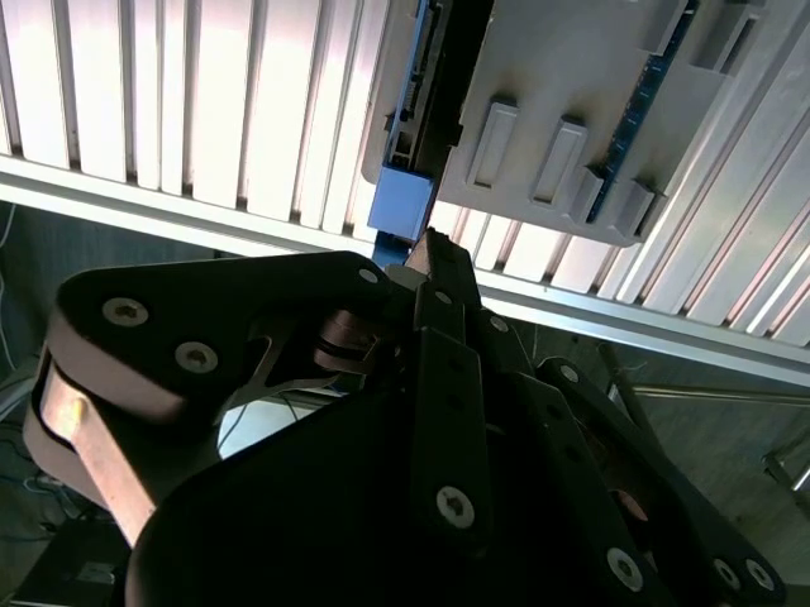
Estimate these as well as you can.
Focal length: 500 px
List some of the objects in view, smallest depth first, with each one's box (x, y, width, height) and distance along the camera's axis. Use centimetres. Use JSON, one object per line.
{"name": "blue circuit board", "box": [587, 0, 113, 223], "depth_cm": 29.0}
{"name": "metal tube frame", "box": [633, 384, 177, 24], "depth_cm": 125.6}

